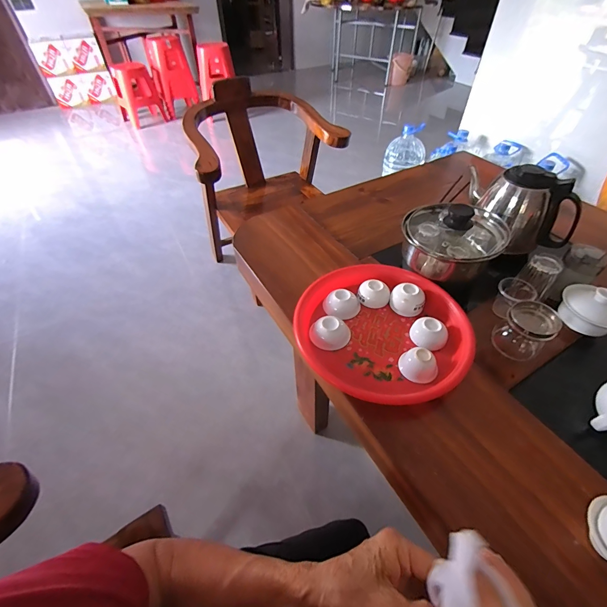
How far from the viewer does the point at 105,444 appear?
3.611ft

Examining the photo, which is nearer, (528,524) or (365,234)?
(528,524)

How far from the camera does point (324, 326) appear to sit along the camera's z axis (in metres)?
0.48

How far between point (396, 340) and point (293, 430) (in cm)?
73.8

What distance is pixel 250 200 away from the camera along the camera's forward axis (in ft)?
4.85

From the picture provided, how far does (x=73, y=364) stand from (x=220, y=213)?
87.3 cm

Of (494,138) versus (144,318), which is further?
(494,138)

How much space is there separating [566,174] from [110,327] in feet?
7.12

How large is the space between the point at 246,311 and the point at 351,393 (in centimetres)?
111.5

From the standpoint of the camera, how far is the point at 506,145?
1616 mm

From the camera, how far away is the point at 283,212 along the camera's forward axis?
2.466 feet

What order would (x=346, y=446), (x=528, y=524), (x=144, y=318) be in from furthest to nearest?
(x=144, y=318) → (x=346, y=446) → (x=528, y=524)

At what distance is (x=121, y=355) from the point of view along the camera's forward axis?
4.461 feet

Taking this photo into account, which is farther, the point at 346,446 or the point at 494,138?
the point at 494,138

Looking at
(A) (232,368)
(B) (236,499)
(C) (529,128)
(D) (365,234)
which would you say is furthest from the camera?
(C) (529,128)

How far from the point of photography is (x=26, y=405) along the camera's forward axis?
123.0 centimetres

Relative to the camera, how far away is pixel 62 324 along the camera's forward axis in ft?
4.87

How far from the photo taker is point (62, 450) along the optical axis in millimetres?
1084

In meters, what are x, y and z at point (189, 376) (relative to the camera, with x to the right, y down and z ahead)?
(-0.447, 0.284, 1.263)

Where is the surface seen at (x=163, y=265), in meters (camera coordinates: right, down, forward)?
(-0.758, -0.204, 1.747)

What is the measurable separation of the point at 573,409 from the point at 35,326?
6.334 ft

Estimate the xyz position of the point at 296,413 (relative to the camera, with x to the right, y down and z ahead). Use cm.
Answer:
(-2.6, 39.0, 114.7)

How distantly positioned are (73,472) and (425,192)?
133.7cm
